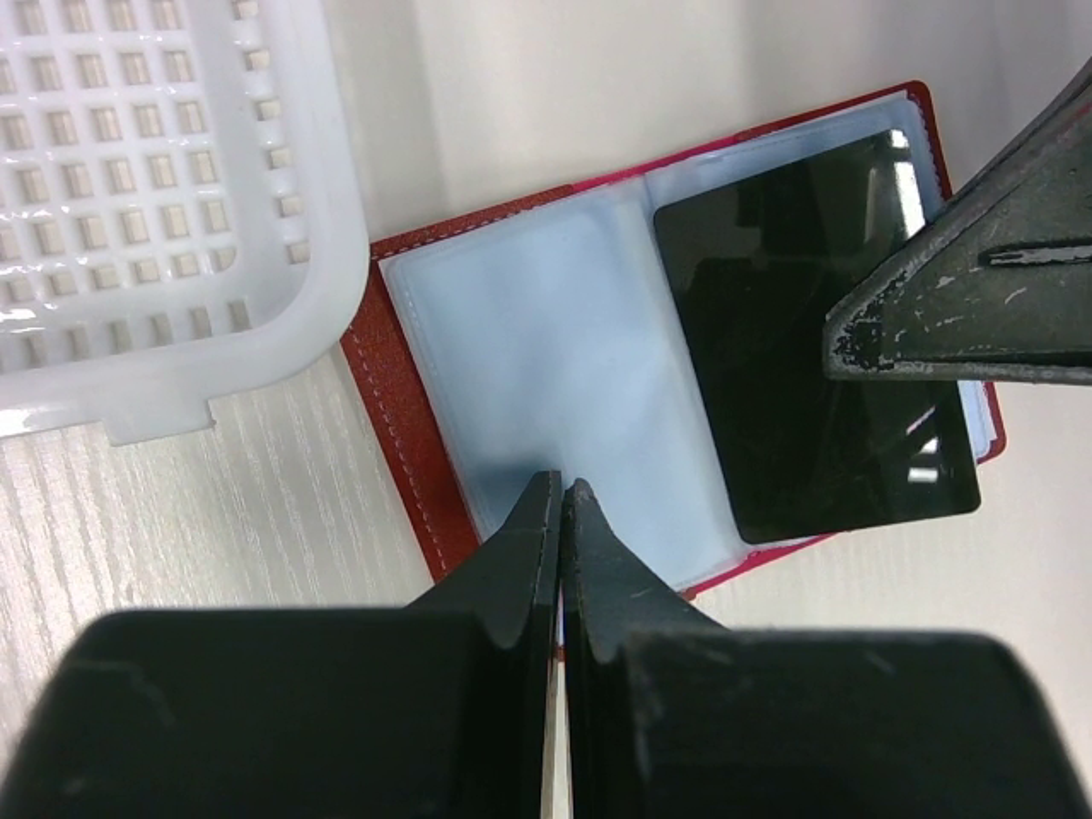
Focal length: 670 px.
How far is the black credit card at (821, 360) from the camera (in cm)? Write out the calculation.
Physical size ≈ 9.0 cm
Opposite edges: (777, 170), (860, 527)
Size in the image = √((860 − 777)² + (527 − 170)²) = 367 px
Distance = focal length × physical size ÷ size in the image = 670 × 9.0 ÷ 367 = 16.4 cm
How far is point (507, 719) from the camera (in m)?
0.05
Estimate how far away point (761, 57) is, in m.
0.16
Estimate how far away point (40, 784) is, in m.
0.03
